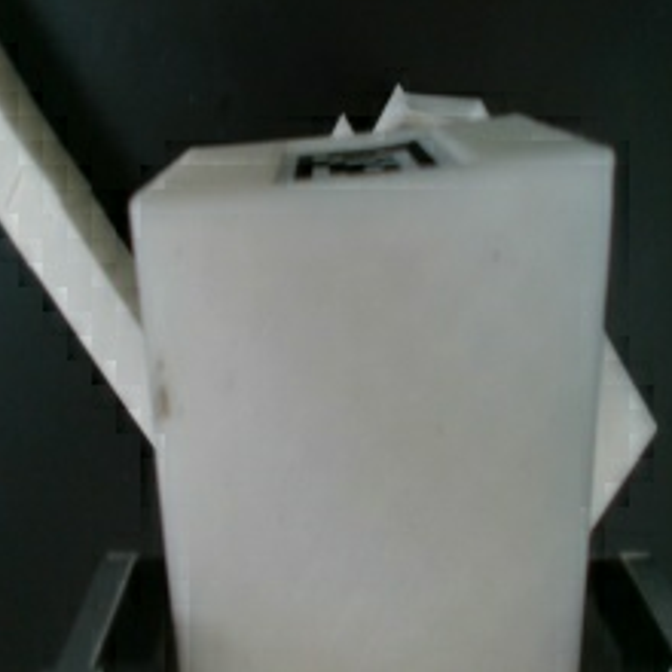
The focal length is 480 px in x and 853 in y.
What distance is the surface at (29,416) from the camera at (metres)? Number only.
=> 0.239
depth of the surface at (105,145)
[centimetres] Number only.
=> 22.2
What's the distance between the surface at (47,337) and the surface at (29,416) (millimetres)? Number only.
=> 26
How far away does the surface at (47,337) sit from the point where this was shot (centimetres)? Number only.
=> 23.3
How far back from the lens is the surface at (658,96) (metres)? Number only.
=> 0.230
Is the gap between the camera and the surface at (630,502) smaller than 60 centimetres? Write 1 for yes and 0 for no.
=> 1
